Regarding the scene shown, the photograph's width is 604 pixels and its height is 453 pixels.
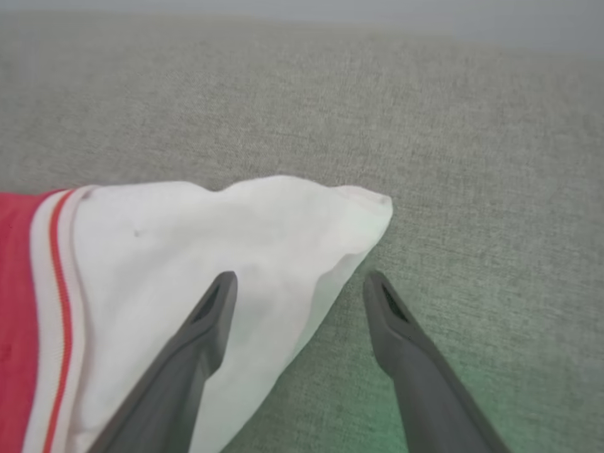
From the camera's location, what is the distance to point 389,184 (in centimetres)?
14.2

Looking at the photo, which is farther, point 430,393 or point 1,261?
point 1,261

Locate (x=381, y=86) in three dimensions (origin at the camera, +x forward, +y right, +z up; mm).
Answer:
(174, 44, 78)

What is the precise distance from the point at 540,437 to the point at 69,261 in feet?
0.586

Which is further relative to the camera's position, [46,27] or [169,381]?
[46,27]

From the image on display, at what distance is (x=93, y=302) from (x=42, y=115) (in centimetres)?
14.5

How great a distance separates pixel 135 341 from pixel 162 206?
0.053 meters

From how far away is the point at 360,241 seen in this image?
0.411 feet

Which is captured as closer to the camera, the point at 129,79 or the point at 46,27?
the point at 129,79

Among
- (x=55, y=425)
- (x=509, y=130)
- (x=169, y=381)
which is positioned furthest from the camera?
(x=509, y=130)

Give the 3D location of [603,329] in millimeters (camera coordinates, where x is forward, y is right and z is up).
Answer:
(110, 108, -37)

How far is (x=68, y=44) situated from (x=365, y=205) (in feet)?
0.827

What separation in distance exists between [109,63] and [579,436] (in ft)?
0.986

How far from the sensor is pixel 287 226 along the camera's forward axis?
4.95 inches

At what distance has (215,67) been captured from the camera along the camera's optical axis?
190 mm

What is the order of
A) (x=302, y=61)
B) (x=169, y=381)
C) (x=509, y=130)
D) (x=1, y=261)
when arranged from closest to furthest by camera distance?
(x=169, y=381) < (x=1, y=261) < (x=509, y=130) < (x=302, y=61)

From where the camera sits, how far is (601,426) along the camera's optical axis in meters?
0.098

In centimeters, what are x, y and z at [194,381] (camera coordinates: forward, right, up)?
(6.9, -2.4, -3.5)

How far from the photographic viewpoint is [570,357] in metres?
0.107

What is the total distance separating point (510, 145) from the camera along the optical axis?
0.150m

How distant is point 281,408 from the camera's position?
106 mm

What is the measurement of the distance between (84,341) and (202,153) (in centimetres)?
9.7

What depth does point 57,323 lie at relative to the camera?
0.111 meters
